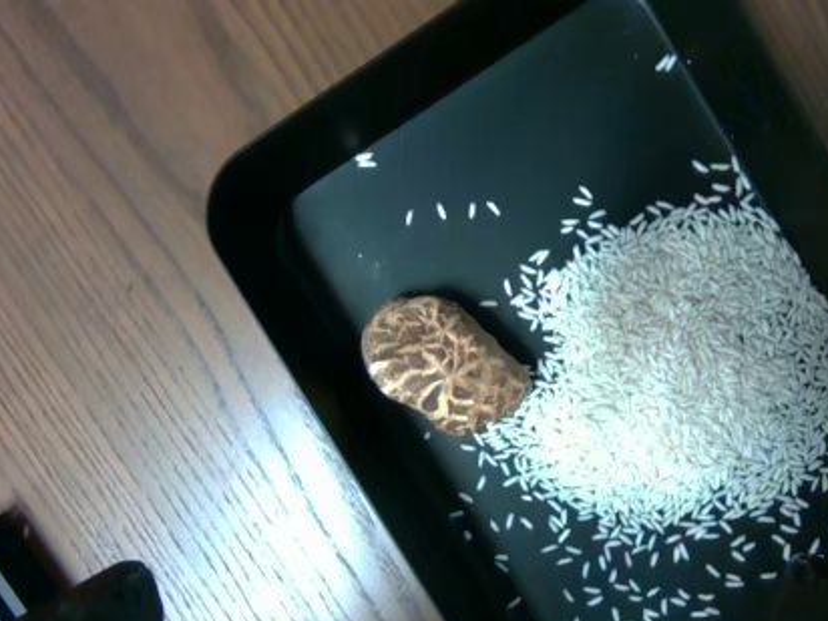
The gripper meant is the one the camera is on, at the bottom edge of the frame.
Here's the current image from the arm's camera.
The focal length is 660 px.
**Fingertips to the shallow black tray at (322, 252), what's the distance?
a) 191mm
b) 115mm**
a) 191mm

